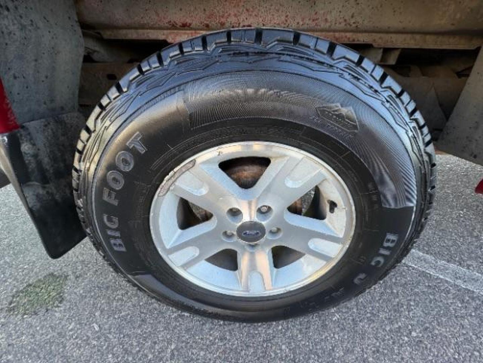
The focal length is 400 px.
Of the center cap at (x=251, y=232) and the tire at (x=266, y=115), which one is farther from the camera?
The center cap

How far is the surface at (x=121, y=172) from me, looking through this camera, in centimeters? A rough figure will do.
80 cm

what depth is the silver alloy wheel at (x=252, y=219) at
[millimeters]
872 mm

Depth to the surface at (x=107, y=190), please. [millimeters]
815 mm

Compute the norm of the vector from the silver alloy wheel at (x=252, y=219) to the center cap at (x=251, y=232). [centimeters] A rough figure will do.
3 cm

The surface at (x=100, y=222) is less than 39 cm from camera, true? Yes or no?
No

